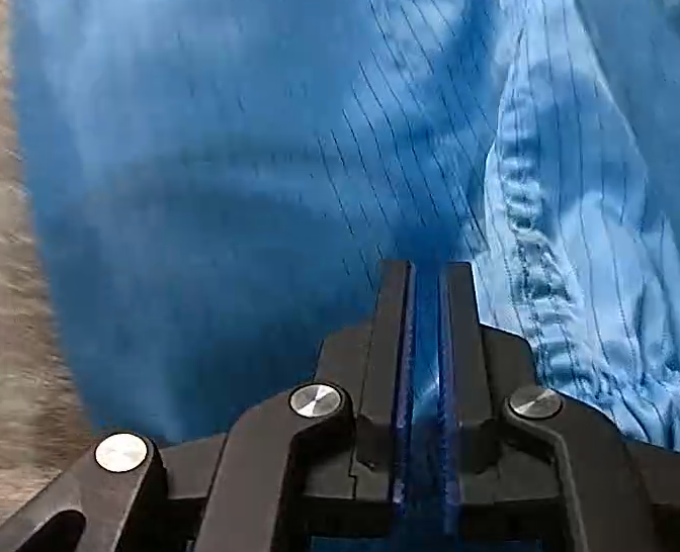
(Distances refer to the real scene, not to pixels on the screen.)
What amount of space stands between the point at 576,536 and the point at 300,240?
0.092 meters

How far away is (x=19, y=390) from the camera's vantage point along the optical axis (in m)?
0.118

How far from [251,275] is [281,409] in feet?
0.169

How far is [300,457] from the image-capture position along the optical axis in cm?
8.1

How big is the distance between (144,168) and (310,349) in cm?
5.2

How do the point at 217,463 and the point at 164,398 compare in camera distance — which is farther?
the point at 164,398

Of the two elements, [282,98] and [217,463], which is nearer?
[217,463]

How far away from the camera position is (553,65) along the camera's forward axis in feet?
0.467

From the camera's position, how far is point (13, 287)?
0.122 metres

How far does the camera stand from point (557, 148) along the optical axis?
0.139 metres

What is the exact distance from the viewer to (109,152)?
129 mm

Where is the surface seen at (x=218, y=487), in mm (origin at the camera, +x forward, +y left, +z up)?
(75, 15, -27)

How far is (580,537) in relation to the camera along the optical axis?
0.062 m

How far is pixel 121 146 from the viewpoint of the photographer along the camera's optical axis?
0.129 meters

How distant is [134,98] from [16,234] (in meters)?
0.040

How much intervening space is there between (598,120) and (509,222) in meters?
0.035

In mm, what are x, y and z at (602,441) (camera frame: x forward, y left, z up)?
(76, -33, -23)

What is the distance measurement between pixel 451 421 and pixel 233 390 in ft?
0.187

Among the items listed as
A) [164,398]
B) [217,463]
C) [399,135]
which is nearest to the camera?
[217,463]

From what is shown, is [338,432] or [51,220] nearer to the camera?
[338,432]

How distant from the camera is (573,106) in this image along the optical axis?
0.457 ft

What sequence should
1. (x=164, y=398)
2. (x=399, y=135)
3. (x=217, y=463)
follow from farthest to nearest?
(x=399, y=135) → (x=164, y=398) → (x=217, y=463)

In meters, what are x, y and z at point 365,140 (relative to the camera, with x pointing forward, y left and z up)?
(0.149, -0.006, 0.033)
